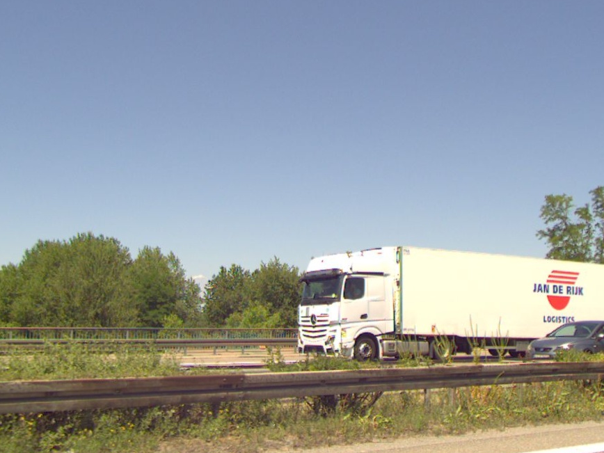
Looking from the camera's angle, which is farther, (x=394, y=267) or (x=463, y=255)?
(x=463, y=255)

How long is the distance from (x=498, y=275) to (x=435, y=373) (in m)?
19.2

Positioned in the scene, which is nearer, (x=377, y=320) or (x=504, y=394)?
(x=504, y=394)

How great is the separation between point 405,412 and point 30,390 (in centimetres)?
465

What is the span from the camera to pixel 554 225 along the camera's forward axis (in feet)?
199

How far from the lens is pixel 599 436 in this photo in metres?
8.01

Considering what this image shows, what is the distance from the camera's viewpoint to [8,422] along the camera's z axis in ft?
20.3

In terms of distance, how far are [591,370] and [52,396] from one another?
29.3ft

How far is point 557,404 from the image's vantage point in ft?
32.5

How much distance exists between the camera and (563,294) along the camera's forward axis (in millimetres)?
30040

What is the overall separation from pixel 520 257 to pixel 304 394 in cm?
2169

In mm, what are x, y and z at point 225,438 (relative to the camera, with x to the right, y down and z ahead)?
(-811, 2123, 6962)

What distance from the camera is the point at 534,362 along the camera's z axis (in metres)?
10.8

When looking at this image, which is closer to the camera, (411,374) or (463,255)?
(411,374)

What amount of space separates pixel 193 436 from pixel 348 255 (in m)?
18.8

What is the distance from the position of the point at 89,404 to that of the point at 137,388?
514 millimetres

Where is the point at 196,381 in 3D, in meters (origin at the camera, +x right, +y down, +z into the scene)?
(-1.17, 1.64, 7.39)

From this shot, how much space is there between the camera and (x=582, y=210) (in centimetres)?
5955

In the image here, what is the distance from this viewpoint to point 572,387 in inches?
455

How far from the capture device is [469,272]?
26.8 meters

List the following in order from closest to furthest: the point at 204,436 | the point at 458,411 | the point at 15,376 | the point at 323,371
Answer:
1. the point at 15,376
2. the point at 204,436
3. the point at 323,371
4. the point at 458,411

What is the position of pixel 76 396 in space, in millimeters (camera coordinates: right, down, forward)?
(-2238, 1615, 6554)

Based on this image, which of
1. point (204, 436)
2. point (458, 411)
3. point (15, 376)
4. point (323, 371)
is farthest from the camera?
point (458, 411)
